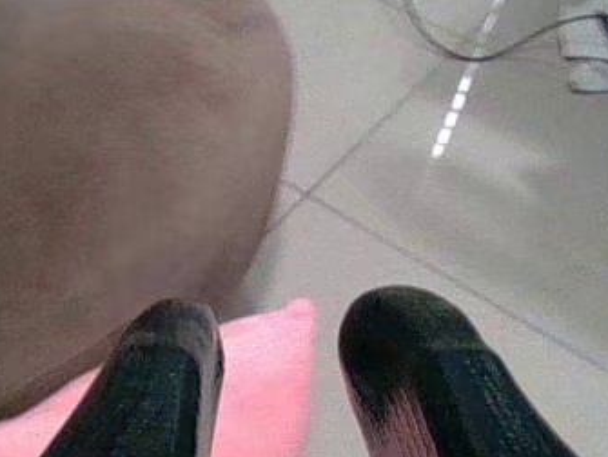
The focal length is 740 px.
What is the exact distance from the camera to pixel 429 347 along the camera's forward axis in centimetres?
8.0

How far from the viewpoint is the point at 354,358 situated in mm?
99

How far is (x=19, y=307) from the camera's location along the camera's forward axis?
0.452 meters

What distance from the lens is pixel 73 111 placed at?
546 millimetres

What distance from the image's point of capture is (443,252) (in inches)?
42.32

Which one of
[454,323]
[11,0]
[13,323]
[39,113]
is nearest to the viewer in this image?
[454,323]

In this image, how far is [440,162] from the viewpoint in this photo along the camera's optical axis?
120.5 cm

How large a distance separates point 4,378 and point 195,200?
0.626 ft

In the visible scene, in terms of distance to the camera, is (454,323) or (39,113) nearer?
(454,323)

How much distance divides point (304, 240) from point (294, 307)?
49.8 centimetres

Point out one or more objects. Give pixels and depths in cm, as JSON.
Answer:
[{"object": "pink pillow", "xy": [253, 452], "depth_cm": 50.5}]

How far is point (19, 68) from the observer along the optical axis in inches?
22.14

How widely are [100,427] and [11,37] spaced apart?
23.44 inches

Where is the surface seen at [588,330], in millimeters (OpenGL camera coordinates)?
(378, -139, -1025)

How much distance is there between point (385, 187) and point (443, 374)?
107.9 cm

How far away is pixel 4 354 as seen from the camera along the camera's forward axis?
1.444ft

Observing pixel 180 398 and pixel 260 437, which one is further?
pixel 260 437

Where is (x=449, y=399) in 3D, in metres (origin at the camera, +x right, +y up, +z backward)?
(0.014, -0.016, -0.071)
